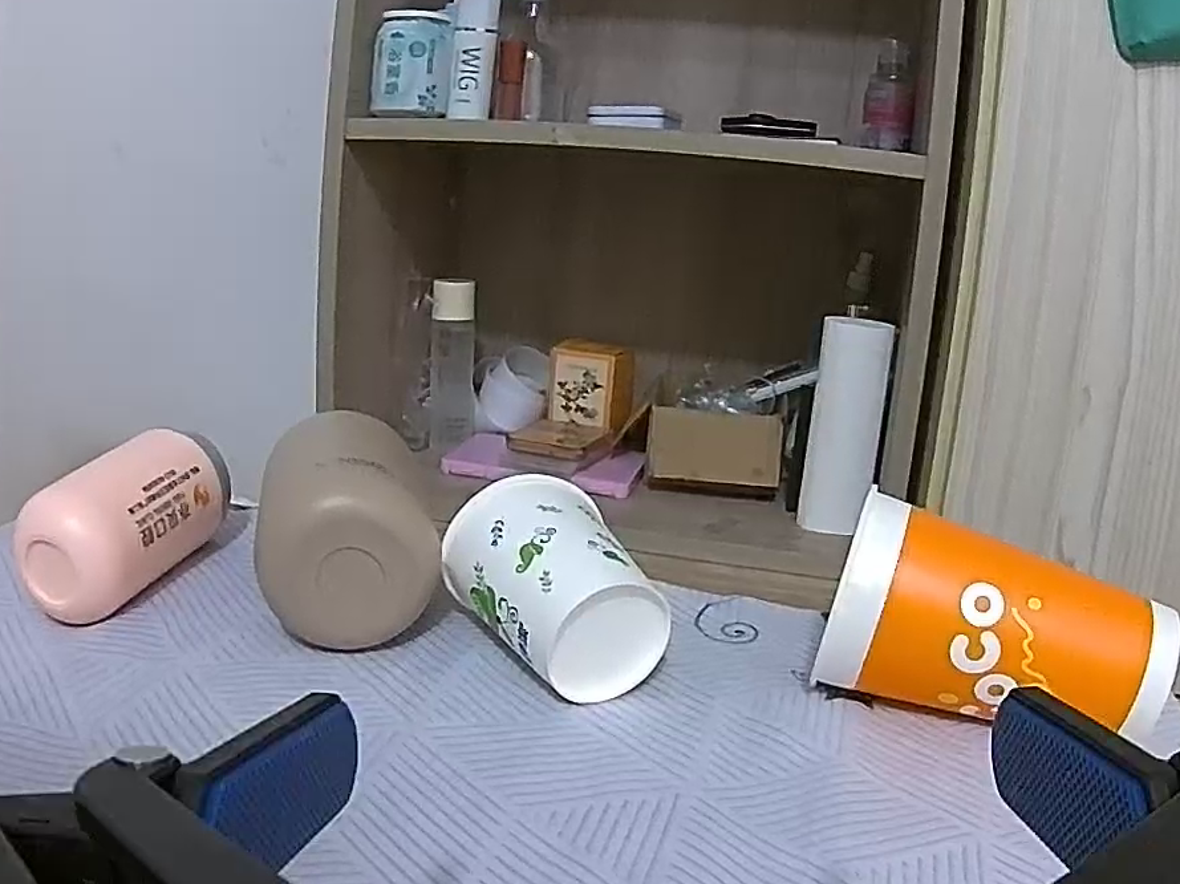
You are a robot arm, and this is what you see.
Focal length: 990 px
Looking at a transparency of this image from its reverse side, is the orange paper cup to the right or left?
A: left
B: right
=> A
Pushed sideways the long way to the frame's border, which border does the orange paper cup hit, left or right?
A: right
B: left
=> B
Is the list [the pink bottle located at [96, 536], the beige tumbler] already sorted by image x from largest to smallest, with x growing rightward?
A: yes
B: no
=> B
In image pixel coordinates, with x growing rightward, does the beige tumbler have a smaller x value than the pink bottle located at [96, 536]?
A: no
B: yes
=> A
